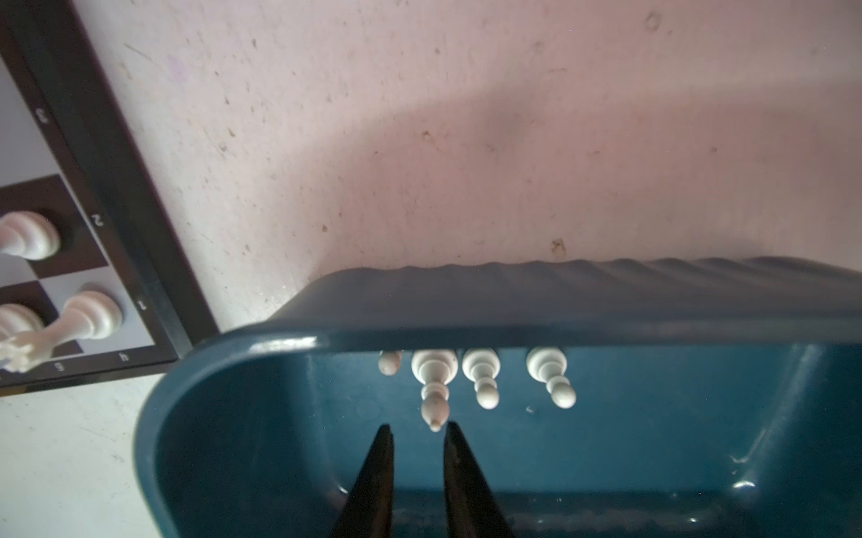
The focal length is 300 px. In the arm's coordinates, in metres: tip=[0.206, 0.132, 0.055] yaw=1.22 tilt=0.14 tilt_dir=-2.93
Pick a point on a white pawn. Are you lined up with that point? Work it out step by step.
White pawn: pixel (546, 359)
Going straight down, the gripper lands at: (415, 385)
Offset right in the picture ≈ 0.053 m
Offset up in the picture ≈ 0.003 m
Picture right, in the arm's axes = (cos(yaw), sin(yaw)) = (cos(1.22), sin(1.22)) = (0.344, 0.939)
Picture up, in the arm's axes = (-sin(yaw), cos(yaw)) = (-0.939, 0.344)
Move = offset right * picture right + offset up * picture up = 0.053 * (0.344, 0.939) + 0.003 * (-0.939, 0.344) = (0.015, 0.051) m
New position = tip + move = (0.206, 0.132) + (0.015, 0.051) = (0.221, 0.183) m
Length of the move = sqrt(0.015^2 + 0.051^2) = 0.053 m
Lined up (within 0.02 m)? 0.053 >= 0.02, so no
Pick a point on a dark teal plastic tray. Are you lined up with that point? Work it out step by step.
Dark teal plastic tray: pixel (707, 438)
Going straight down, the gripper lands at: (415, 385)
Offset right in the picture ≈ 0.137 m
Offset up in the picture ≈ -0.039 m
Picture right, in the arm's axes = (cos(yaw), sin(yaw)) = (cos(1.22), sin(1.22)) = (0.344, 0.939)
Picture up, in the arm's axes = (-sin(yaw), cos(yaw)) = (-0.939, 0.344)
Move = offset right * picture right + offset up * picture up = 0.137 * (0.344, 0.939) + (-0.039) * (-0.939, 0.344) = (0.084, 0.115) m
New position = tip + move = (0.206, 0.132) + (0.084, 0.115) = (0.290, 0.247) m
Length of the move = sqrt(0.084^2 + 0.115^2) = 0.142 m
Lined up (within 0.02 m)? 0.142 >= 0.02, so no
